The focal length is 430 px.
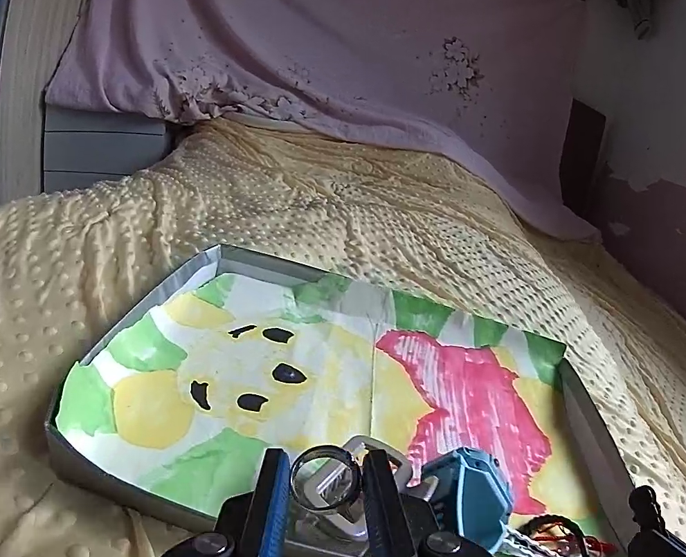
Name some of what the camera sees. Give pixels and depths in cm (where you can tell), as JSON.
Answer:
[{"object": "steel ring", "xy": [325, 482]}, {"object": "shallow tray", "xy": [588, 420], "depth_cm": 30.1}]

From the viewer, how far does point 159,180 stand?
57.9 centimetres

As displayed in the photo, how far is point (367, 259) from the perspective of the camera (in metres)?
0.53

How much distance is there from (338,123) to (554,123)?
87.0 cm

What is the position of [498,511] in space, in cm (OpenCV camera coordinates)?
(8.0, 11.3, 18.0)

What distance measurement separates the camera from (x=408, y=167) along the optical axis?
1.05m

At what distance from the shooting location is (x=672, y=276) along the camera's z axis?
1.03m

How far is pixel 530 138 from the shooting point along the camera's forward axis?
1411 mm

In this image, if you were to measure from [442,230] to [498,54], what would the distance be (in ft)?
3.36

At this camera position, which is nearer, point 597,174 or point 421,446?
point 421,446

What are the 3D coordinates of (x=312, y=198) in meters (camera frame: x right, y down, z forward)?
(-0.051, -0.137, 0.720)

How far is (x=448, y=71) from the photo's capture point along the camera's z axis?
1.35m

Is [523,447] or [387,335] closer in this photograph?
[523,447]

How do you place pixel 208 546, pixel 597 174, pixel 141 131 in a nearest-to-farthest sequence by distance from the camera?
pixel 208 546 → pixel 141 131 → pixel 597 174

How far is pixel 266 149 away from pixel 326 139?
0.17 meters

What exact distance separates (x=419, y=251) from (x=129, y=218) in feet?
1.29

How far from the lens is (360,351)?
33.5 cm

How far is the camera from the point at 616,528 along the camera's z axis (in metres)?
0.21
